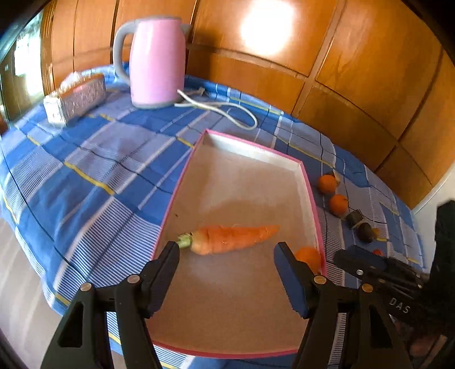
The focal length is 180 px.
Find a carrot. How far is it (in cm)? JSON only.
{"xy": [227, 238], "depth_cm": 17.0}
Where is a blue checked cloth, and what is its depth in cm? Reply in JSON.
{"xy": [85, 170], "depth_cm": 21.0}
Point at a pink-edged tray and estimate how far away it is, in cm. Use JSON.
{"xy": [253, 148], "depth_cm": 29.4}
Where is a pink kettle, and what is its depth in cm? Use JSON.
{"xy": [156, 60], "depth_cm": 27.1}
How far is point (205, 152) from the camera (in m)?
0.28
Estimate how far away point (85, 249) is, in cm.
14.2
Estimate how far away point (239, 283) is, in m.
0.17
